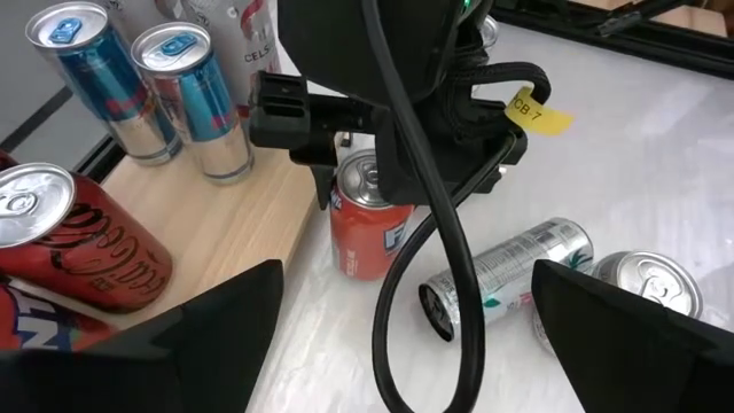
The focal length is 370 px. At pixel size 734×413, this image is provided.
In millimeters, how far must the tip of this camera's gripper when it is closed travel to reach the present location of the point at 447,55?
68

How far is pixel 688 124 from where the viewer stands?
0.48 metres

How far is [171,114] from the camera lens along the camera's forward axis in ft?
0.90

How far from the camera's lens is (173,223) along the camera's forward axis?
33.3cm

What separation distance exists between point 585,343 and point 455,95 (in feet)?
0.44

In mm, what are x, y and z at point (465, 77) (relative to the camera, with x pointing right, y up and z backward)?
(46, 65, -181)

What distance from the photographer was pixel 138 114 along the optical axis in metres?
0.31

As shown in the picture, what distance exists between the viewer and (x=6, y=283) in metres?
0.20

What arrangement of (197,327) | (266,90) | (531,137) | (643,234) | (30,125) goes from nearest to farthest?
(197,327), (266,90), (643,234), (531,137), (30,125)

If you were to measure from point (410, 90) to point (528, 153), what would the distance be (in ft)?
1.25

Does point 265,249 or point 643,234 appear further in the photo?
point 643,234

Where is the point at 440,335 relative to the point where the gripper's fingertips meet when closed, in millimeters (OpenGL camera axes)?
(54, -95, -228)

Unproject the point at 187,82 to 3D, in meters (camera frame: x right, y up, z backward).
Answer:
(-0.124, 0.087, -0.251)

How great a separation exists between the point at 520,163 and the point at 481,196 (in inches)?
2.86

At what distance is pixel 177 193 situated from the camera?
0.35 metres

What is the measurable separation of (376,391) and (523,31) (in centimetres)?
55.0

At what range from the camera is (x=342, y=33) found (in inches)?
4.57

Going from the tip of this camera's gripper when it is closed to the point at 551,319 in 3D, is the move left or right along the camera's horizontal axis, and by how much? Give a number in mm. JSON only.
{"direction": "right", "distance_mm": 37}

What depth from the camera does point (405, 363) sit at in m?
0.33

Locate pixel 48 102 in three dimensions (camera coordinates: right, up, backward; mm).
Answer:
(-1333, 444, -1522)

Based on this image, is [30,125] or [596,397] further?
[30,125]

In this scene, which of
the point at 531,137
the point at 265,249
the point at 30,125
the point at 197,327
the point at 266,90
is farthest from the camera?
the point at 30,125

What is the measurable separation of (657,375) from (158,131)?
1.243 feet

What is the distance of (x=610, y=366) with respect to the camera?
0.247ft

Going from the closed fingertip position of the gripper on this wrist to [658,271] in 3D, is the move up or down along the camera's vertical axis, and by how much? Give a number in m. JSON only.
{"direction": "down", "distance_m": 0.022}

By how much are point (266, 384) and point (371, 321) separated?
0.10 m

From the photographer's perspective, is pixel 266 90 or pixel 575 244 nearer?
pixel 266 90
